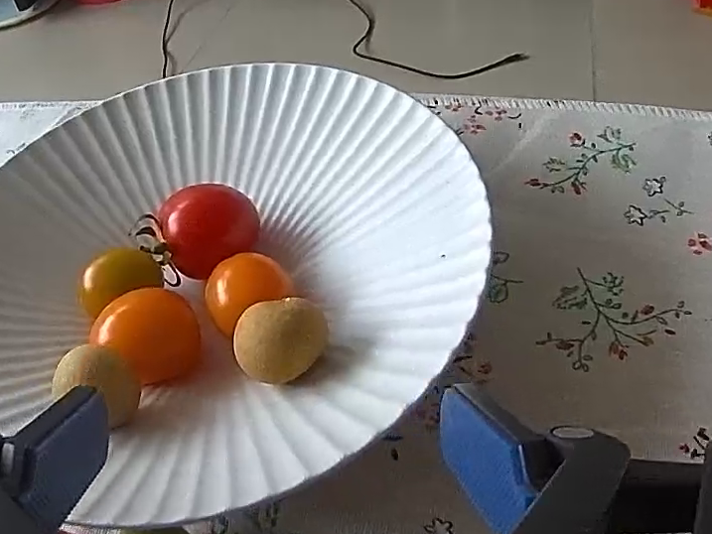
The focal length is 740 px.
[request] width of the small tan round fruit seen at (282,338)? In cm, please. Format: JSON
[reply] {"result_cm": 2.8}
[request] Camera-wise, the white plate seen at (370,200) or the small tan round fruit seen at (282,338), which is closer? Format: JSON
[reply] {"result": "small tan round fruit"}
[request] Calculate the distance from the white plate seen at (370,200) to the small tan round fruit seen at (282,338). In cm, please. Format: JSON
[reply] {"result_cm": 7.5}
